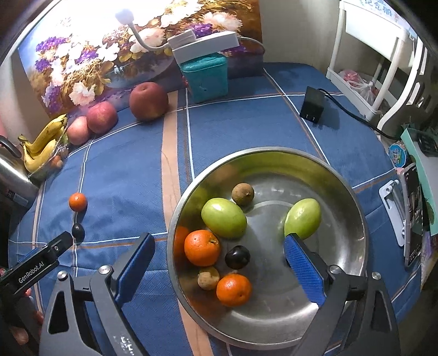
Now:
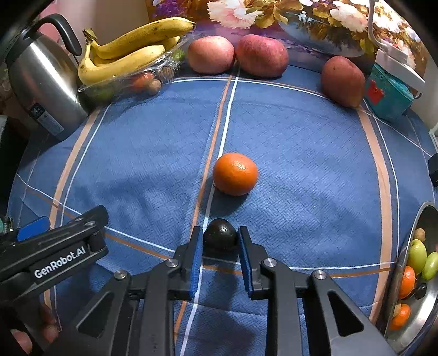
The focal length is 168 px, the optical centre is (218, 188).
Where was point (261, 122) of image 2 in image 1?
[95, 167]
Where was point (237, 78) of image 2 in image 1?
[92, 141]
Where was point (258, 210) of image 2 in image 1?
[90, 215]
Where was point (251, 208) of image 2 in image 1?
[87, 215]
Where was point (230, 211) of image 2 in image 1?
[82, 219]
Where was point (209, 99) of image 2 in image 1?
[79, 163]
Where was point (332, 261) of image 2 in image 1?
[122, 234]
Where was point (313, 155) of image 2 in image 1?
[114, 175]
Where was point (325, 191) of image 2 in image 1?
[116, 194]
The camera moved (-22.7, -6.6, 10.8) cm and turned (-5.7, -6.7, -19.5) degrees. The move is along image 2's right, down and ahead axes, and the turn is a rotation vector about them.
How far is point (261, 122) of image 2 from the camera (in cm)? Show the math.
Same point in image 1: (95, 167)
Lens distortion: too large to triangulate
Depth ≈ 17.2 cm
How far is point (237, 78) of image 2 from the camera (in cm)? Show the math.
Same point in image 1: (92, 141)
Lens distortion: too large to triangulate
Depth ≈ 20.4 cm
